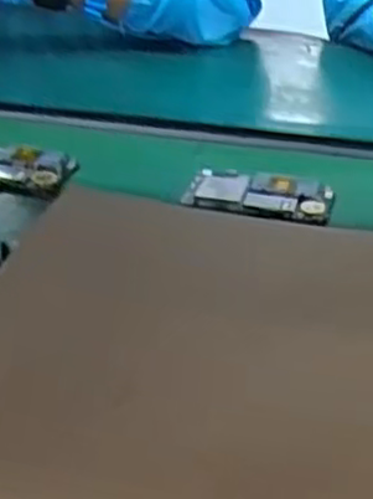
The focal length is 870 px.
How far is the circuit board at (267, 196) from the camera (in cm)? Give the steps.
Edges: (190, 183), (335, 204)
Actual size ≈ 12.5 cm
Size in pixels = √((335 − 190)² + (204 − 183)²) = 147 px
Depth = focal length × actual size ÷ size in pixels = 870 × 12.5 ÷ 147 = 74.0 cm
